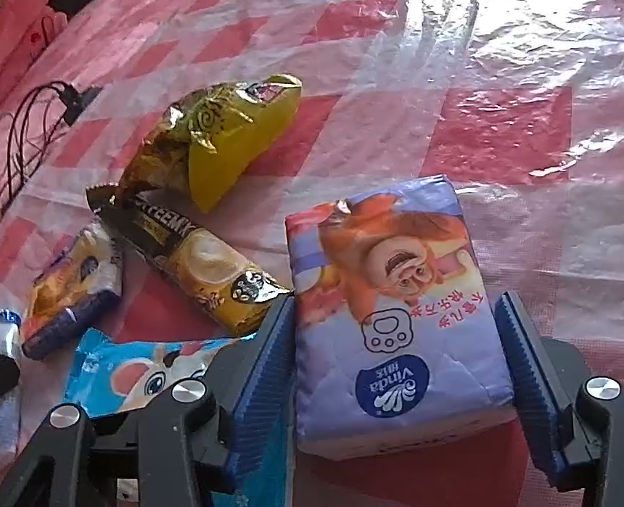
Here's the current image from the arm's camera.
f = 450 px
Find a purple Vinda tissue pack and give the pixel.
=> 392,307
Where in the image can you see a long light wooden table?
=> No long light wooden table visible.
